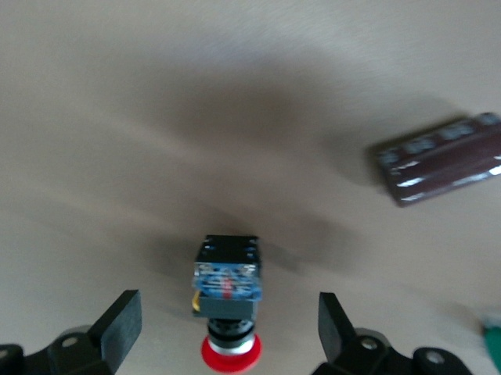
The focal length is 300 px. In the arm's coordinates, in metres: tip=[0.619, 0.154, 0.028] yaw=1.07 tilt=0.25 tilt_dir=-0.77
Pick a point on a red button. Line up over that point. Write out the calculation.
Red button: pixel (227, 301)
Where the gripper would land: (233, 295)
Error right in the image ≈ -0.003 m
Error up in the image ≈ -0.004 m
Image right, in the arm's axes = (cos(yaw), sin(yaw)) = (cos(1.07), sin(1.07)) = (0.480, 0.877)
Image up, in the arm's axes = (-sin(yaw), cos(yaw)) = (-0.877, 0.480)
Move = error right · image right + error up · image up = -0.003 · (0.480, 0.877) + (-0.004) · (-0.877, 0.480) = (0.002, -0.005) m
New position = tip + move = (0.619, 0.154) + (0.002, -0.005) = (0.621, 0.149) m
Distance to move = √(0.002² + (-0.005)²) = 0.005 m
Lined up before moving (within 0.02 m)? 0.005 < 0.02, so yes
